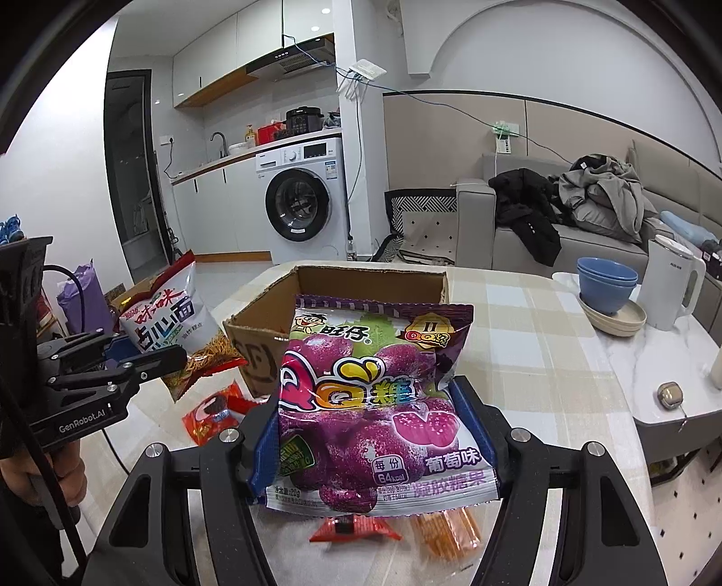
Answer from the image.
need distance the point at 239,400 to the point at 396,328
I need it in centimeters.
14.8 centimeters
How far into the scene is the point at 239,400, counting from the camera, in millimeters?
189 millimeters
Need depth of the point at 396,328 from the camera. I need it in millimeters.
114 millimeters
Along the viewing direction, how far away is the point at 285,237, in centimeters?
172.1 centimeters
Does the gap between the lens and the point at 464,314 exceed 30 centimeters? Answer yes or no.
no
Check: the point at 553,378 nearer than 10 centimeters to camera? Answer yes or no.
no
